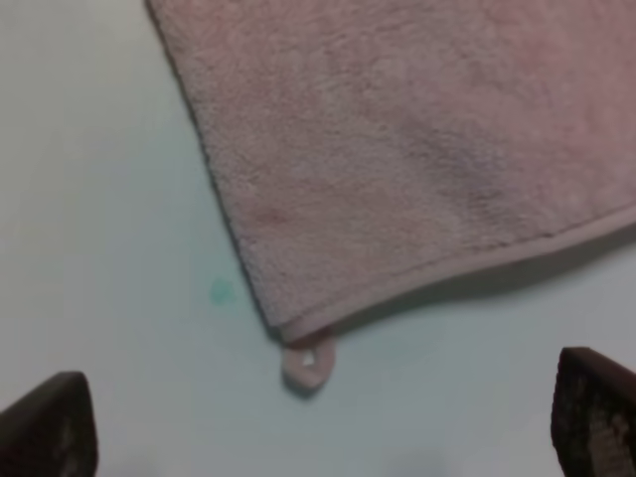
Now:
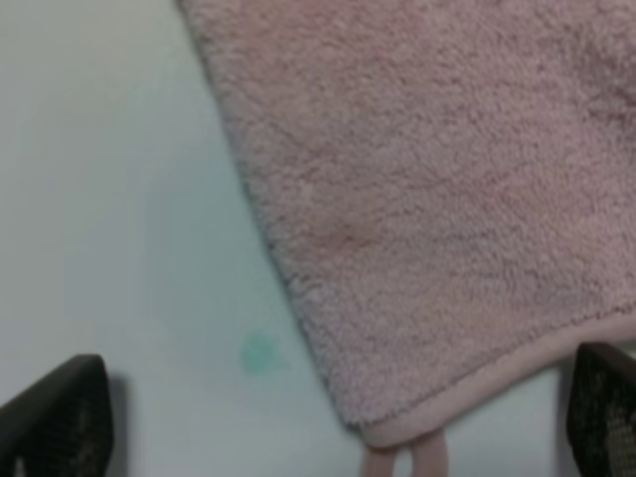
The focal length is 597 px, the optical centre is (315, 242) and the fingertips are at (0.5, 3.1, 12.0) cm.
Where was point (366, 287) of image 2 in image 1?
[282, 245]
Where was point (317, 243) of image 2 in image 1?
[256, 219]
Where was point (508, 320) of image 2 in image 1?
[365, 268]
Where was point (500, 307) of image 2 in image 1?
[360, 260]
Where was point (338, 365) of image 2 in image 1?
[264, 290]
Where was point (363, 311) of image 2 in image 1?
[279, 258]
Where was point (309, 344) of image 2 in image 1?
[249, 279]
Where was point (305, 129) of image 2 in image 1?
[252, 154]
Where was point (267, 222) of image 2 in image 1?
[228, 205]
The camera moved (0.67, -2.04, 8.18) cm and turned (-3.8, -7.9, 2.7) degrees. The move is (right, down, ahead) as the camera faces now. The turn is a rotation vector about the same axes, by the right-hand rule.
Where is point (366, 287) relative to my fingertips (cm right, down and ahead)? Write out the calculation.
Match in image 1: (282, 245)
Lens distortion: small
Corrected for the turn = (282, 245) rotated by (3.8, 7.9, -2.7) degrees = (364, 205)
Disparity in y = 205 - 287 = -82 px
Pixels from centre = 205 - 242 = -37 px
Depth = (focal length · move down - pixels from centre · move ahead) / disparity = (597 · (-2.04) - (-37) · 8.18) / (-82) = (-1217.88 - (-302.66)) / (-82) = -915.22 / (-82) = 11.2 cm
Right of the camera = (x - centre x) · depth / focal length = (366 - 315) · 11.2 / 597 = 1.0 cm
Down from the camera = (y - centre y) · depth / focal length = (287 - 242) · 11.2 / 597 = 0.8 cm
From the fingertips = (right, down, depth) - fingertips = (1.0, 0.8, 11.2) - (0.5, 3.1, 12.0) = (0.5, -2.3, -0.8) cm
Would closing now pinch that exact spot? no
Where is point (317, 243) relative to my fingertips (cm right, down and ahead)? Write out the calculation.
Match in image 1: (256, 219)
Lens distortion: small
Corrected for the turn = (256, 219) rotated by (3.8, 7.9, -2.7) degrees = (336, 180)
Disparity in y = 180 - 243 = -63 px
Pixels from centre = 180 - 242 = -62 px
Depth = (focal length · move down - pixels from centre · move ahead) / disparity = (597 · (-2.04) - (-62) · 8.18) / (-63) = (-1217.88 - (-507.16)) / (-63) = -710.72 / (-63) = 11.3 cm
Right of the camera = (x - centre x) · depth / focal length = (317 - 315) · 11.3 / 597 = 0.0 cm
Down from the camera = (y - centre y) · depth / focal length = (243 - 242) · 11.3 / 597 = 0.0 cm
From the fingertips = (right, down, depth) - fingertips = (0.0, 0.0, 11.3) - (0.5, 3.1, 12.0) = (-0.5, -3.1, -0.7) cm
Would closing now pinch that exact spot? no
